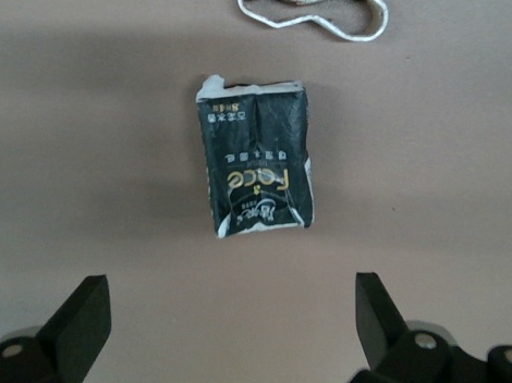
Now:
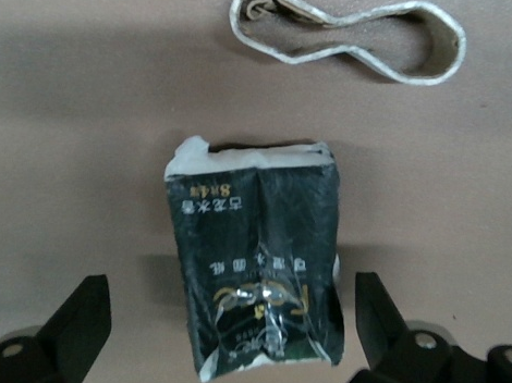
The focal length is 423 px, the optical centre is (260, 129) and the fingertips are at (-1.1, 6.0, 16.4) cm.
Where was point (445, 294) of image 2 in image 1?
[386, 191]
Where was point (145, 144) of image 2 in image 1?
[180, 84]
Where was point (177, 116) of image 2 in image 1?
[201, 65]
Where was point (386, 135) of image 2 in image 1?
[341, 77]
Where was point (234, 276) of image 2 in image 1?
[240, 164]
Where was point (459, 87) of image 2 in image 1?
[390, 45]
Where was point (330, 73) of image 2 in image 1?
[304, 35]
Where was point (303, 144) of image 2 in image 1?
[285, 82]
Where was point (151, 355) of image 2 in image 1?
[184, 234]
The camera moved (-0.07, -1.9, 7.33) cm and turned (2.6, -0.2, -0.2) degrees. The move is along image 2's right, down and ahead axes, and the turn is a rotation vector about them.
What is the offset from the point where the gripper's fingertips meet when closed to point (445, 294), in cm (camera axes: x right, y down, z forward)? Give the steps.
Match in image 1: (386, 191)
Lens distortion: small
Without the rotation = (386, 191) rotated by (-2.6, 0.2, 0.2) degrees = (388, 211)
Parallax in y = 211 − 294 = -83 px
Pixels from centre = 211 − 129 = 82 px
Depth = (focal length × move down − pixels from centre × move ahead) ÷ parallax = (423 × (-1.9) − 82 × 7.33) ÷ (-83) = (-803.7 − 601.06) ÷ (-83) = -1404.76 ÷ (-83) = 16.9 cm
Right of the camera = (x − centre x) × depth ÷ focal length = (445 − 260) × 16.9 ÷ 423 = 7.4 cm
Down from the camera = (y − centre y) × depth ÷ focal length = (294 − 129) × 16.9 ÷ 423 = 6.6 cm
Offset = (right, down, depth) − fingertips = (7.4, 6.6, 16.9) − (-1.1, 6.0, 16.4) = (8.5, 0.6, 0.5) cm
Would the fingertips close on that exact spot? no
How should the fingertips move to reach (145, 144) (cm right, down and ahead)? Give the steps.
Match in image 1: (180, 84)
Lens distortion: small
Without the rotation = (180, 84) rotated by (-2.6, 0.2, 0.2) degrees = (182, 103)
Parallax in y = 103 − 144 = -41 px
Pixels from centre = 103 − 129 = -26 px
Depth = (focal length × move down − pixels from centre × move ahead) ÷ parallax = (423 × (-1.9) − (-26) × 7.33) ÷ (-41) = (-803.7 − (-190.58)) ÷ (-41) = -613.12 ÷ (-41) = 15.0 cm
Right of the camera = (x − centre x) × depth ÷ focal length = (145 − 260) × 15.0 ÷ 423 = -4.1 cm
Down from the camera = (y − centre y) × depth ÷ focal length = (144 − 129) × 15.0 ÷ 423 = 0.5 cm
Offset = (right, down, depth) − fingertips = (-4.1, 0.5, 15.0) − (-1.1, 6.0, 16.4) = (-3.0, -5.5, -1.4) cm
Would the fingertips close on that exact spot? no
